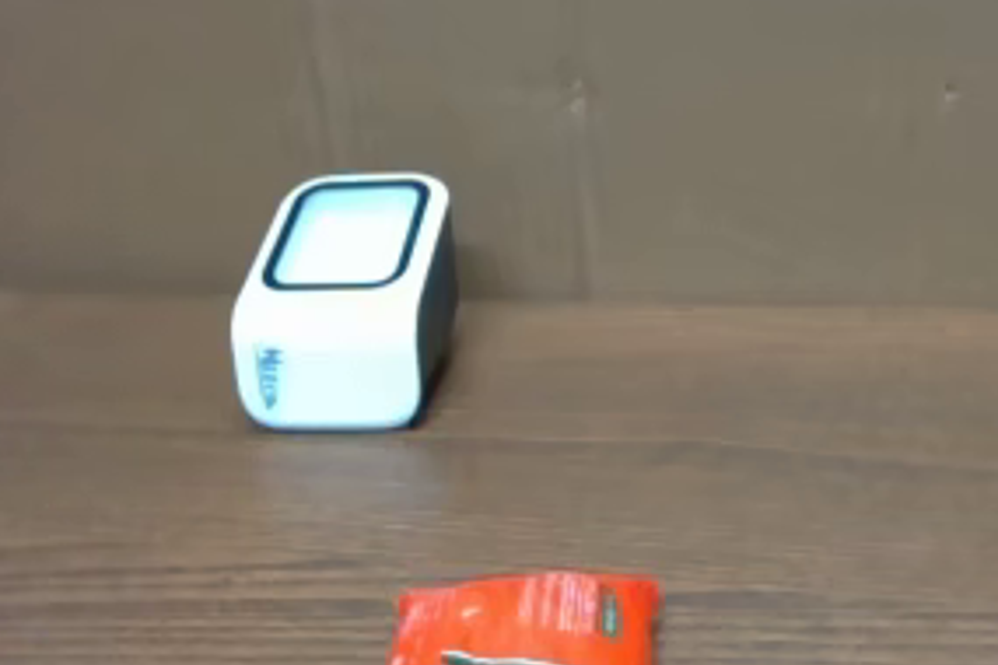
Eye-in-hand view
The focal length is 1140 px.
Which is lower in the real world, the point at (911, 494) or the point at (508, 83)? It's the point at (911, 494).
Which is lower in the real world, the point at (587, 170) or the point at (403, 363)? The point at (403, 363) is lower.
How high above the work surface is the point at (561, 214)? Its height is 5.2 centimetres.
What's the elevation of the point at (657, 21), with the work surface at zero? Its height is 15.7 centimetres.
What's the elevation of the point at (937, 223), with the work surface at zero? It's 5.0 centimetres up.
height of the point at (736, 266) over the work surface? Its height is 2.3 centimetres.
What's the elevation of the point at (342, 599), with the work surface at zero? It's 0.0 centimetres up.
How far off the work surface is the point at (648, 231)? Its height is 4.2 centimetres.
